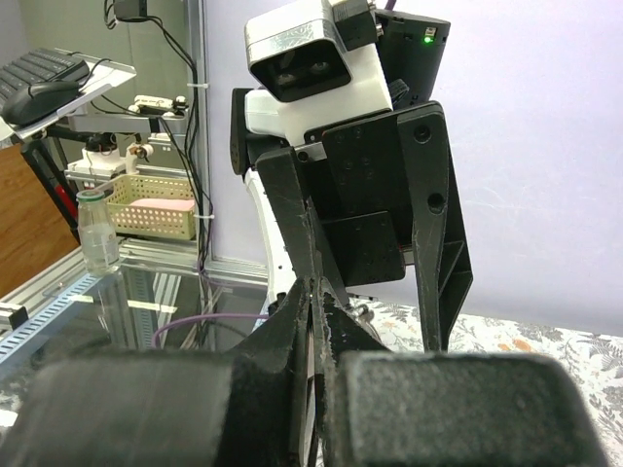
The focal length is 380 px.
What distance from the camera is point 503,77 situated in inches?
25.03

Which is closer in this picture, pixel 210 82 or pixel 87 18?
pixel 210 82

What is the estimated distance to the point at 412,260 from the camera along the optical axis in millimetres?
226

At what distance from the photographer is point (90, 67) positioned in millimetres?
591

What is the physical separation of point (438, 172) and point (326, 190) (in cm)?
6.5

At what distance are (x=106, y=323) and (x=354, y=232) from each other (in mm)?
602

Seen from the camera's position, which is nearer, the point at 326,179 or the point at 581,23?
the point at 326,179

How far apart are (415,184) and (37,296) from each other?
30.36 inches

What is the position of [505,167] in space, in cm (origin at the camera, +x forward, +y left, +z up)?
(69.8, -35.1, 12.9)

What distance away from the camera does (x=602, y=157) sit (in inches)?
26.24

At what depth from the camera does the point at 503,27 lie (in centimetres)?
60.5

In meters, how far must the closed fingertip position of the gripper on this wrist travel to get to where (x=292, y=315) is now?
0.047

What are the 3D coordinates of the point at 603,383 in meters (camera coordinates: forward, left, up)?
(0.620, -0.474, -0.240)

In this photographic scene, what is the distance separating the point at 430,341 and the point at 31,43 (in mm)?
2772

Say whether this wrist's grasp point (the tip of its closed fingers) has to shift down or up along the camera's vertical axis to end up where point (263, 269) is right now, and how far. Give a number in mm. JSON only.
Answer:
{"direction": "down", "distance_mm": 52}

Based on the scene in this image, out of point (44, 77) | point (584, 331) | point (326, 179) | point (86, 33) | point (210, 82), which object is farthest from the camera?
point (86, 33)

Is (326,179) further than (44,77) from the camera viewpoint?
No

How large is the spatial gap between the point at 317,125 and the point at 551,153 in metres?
0.644

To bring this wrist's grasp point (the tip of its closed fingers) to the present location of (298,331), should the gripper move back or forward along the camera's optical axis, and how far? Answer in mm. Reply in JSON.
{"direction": "back", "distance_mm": 57}

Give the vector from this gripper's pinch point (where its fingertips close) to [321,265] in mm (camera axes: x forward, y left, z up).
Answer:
(47, -4, 5)

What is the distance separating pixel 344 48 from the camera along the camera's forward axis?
0.556 feet

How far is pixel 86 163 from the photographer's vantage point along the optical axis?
1229 millimetres

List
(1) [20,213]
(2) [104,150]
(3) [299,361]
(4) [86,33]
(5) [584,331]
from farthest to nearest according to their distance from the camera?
1. (4) [86,33]
2. (1) [20,213]
3. (2) [104,150]
4. (5) [584,331]
5. (3) [299,361]

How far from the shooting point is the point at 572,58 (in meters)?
0.610

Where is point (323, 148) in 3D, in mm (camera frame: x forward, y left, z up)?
(200, -5, 47)

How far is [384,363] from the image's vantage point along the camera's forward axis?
0.034m

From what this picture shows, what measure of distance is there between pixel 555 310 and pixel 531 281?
9.3 cm
